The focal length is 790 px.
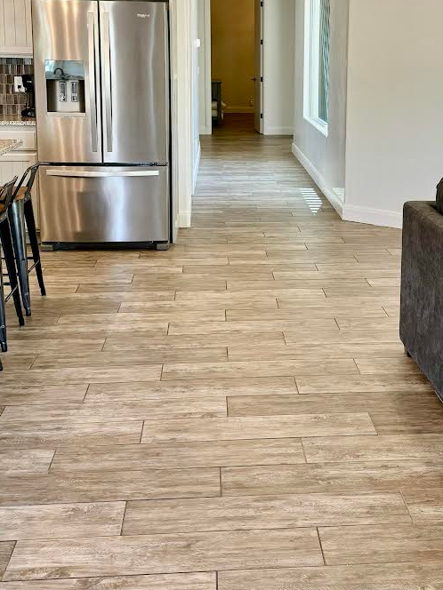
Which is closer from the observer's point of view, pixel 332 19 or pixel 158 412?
pixel 158 412

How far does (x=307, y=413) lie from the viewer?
10.7 ft

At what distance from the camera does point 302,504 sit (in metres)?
2.65

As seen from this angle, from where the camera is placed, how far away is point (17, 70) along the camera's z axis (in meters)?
6.04

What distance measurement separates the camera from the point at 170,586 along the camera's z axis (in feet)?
7.52

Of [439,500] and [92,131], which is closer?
[439,500]

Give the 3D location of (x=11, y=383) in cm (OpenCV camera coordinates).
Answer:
(-91, 37, 362)

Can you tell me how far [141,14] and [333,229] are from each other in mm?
2298

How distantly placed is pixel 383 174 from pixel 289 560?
431 centimetres

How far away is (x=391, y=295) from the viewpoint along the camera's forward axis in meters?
4.70

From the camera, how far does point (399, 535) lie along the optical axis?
2.47 m

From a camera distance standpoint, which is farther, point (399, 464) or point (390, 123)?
point (390, 123)

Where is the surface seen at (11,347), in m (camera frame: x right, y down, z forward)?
(-1.01, 0.24, 4.01)

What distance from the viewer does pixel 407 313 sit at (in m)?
3.64

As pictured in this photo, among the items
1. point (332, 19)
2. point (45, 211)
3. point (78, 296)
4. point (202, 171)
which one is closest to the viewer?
point (78, 296)

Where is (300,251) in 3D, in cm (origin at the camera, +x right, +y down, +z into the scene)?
(57, -32, 571)

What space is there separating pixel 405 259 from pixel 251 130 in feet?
33.5

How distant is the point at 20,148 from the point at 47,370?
2466 mm

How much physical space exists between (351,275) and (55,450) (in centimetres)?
262

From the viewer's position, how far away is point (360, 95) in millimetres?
6067

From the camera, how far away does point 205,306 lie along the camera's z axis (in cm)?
454

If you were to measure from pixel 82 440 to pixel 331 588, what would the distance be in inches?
47.4

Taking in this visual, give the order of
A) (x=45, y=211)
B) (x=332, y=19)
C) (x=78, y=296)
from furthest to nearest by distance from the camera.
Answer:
(x=332, y=19) > (x=45, y=211) > (x=78, y=296)
